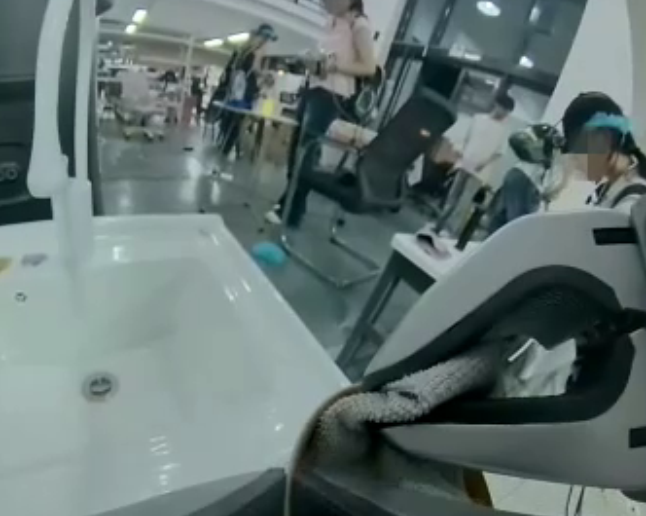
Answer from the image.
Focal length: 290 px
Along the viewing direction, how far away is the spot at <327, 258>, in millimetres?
1860 millimeters
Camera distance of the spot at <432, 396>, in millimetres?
85 millimeters
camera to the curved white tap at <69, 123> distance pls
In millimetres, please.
465 millimeters
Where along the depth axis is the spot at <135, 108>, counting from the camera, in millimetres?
3472 millimeters
